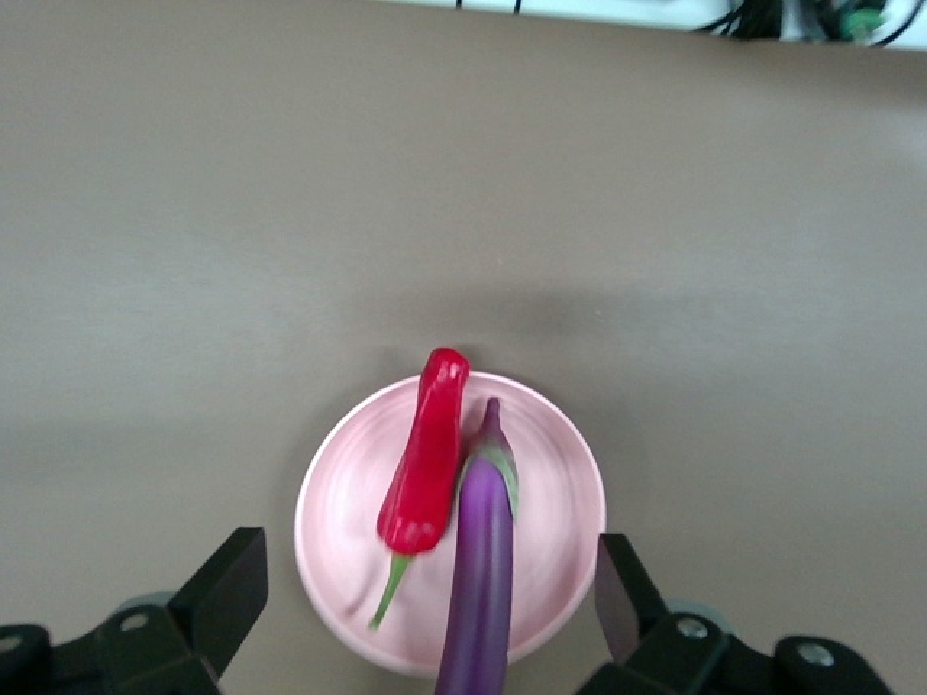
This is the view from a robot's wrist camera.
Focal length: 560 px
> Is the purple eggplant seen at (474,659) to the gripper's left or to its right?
right
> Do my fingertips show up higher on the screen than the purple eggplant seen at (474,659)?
yes
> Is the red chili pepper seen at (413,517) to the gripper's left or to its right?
left
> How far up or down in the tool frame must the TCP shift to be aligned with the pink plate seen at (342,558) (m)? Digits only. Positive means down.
0.089
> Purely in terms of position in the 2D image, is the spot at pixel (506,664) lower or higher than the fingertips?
lower
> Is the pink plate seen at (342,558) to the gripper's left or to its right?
left
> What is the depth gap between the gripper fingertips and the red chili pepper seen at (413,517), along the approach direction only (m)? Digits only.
0.173
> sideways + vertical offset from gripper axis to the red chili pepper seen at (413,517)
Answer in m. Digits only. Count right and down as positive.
[-0.023, 0.053]
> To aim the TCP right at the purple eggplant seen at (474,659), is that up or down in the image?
down
